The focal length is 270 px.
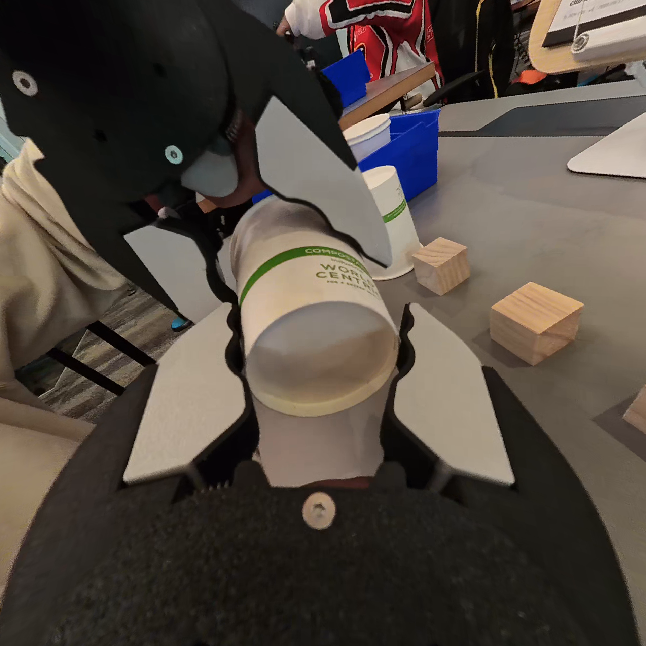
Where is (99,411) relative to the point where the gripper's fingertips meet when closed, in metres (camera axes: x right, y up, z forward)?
(-1.517, -0.611, 1.694)

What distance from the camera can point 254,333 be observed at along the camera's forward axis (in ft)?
0.312

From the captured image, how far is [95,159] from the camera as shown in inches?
3.83

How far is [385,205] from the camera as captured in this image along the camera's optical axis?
292 millimetres

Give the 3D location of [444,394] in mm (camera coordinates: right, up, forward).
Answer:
(35, -20, 78)

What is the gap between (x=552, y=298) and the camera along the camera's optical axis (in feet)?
0.640

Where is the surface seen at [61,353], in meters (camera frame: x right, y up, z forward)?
(-1.233, -0.142, 1.277)

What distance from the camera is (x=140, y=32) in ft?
0.271

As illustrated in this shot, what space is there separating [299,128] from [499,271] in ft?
0.862

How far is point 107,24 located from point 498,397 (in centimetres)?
15.8

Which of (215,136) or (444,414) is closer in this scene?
(444,414)

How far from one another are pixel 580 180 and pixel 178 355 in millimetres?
468

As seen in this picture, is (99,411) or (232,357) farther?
(99,411)

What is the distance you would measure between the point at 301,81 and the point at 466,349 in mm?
112

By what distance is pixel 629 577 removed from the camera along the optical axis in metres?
0.126

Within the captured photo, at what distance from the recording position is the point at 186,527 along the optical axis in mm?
47

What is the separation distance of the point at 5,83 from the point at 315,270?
0.112 metres

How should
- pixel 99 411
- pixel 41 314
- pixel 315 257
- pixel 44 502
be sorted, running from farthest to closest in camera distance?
pixel 99 411
pixel 41 314
pixel 315 257
pixel 44 502

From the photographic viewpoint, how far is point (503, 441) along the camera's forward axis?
0.065 metres

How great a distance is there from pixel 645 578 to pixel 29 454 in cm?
44.0

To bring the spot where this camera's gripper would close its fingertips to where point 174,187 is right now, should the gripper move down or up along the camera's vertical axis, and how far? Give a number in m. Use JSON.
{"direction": "up", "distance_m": 0.046}

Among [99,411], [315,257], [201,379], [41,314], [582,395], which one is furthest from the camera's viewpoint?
[99,411]

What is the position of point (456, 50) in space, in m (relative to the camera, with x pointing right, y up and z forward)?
(0.592, 1.210, 1.204)

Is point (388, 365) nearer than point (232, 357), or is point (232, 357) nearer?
point (232, 357)

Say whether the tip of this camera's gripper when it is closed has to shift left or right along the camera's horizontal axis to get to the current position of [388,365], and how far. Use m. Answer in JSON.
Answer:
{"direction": "right", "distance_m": 0.028}

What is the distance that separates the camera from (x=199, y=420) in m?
0.069

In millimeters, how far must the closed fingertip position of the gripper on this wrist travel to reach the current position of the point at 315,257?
37
